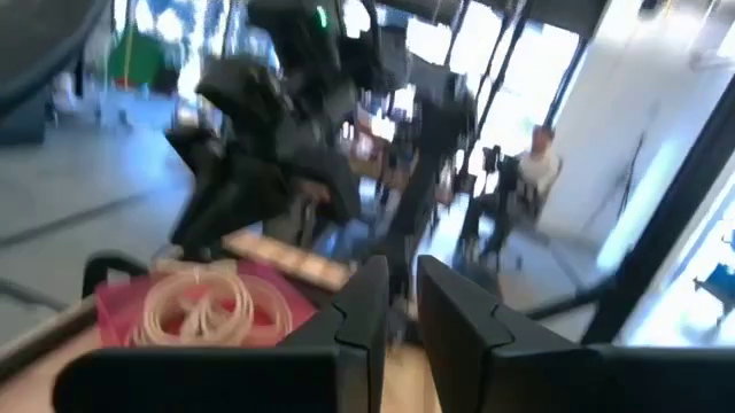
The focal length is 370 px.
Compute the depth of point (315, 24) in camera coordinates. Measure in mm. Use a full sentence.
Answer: From where the picture was taken, point (315, 24) is about 275 mm away.
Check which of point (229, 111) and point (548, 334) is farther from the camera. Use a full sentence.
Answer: Of point (229, 111) and point (548, 334), the one farther from the camera is point (229, 111).
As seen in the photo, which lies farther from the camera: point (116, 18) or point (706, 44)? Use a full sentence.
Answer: Of the pair point (116, 18) and point (706, 44), the one farther out is point (116, 18).
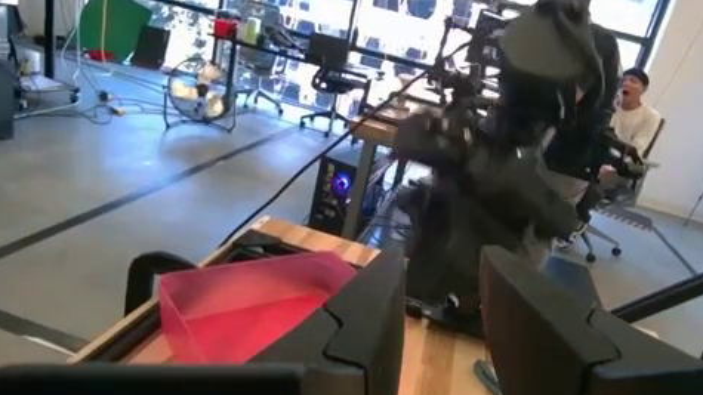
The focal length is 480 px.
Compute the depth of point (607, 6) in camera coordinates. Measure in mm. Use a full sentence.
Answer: From where the picture was taken, point (607, 6) is about 4151 mm away.
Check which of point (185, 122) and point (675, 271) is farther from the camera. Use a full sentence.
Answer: Of point (185, 122) and point (675, 271), the one farther from the camera is point (185, 122).
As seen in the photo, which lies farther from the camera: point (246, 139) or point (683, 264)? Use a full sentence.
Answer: Of the pair point (246, 139) and point (683, 264), the one farther out is point (246, 139).
